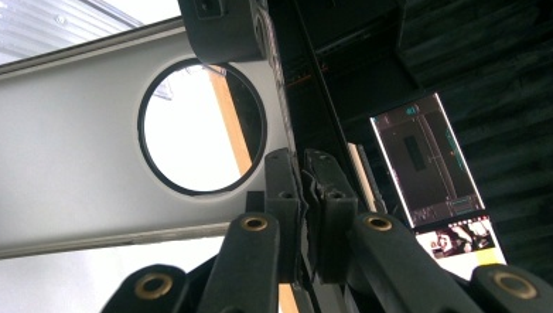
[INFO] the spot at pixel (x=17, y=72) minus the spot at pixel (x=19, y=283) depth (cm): -3.8
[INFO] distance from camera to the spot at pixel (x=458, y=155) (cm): 149.6
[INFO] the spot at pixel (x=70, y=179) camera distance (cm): 12.4
